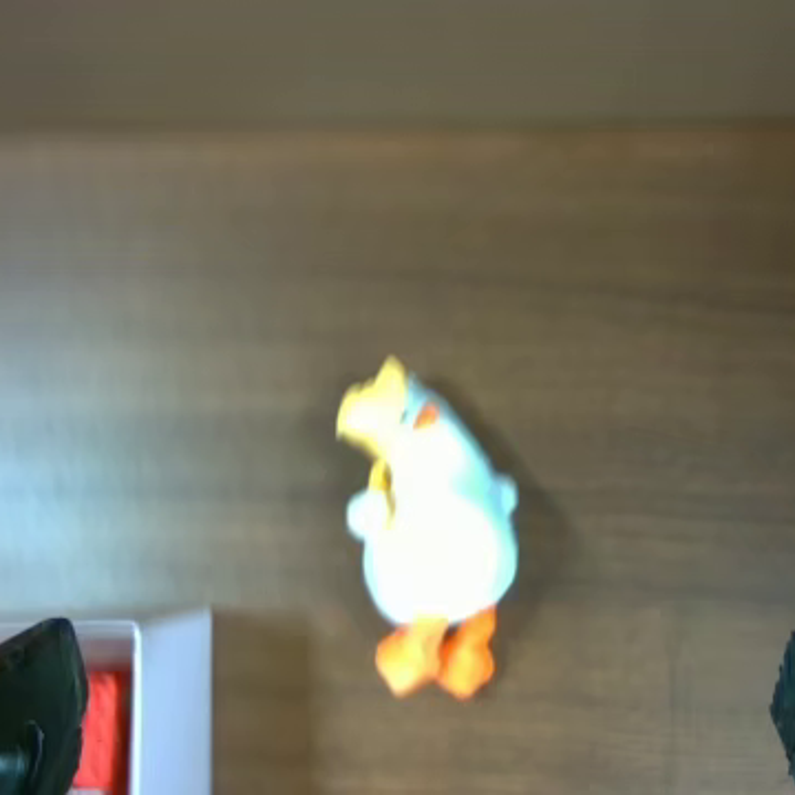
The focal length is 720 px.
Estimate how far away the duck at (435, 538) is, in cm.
36.9
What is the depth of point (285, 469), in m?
0.408
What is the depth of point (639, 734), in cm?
37.2
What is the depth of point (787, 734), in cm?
9.4
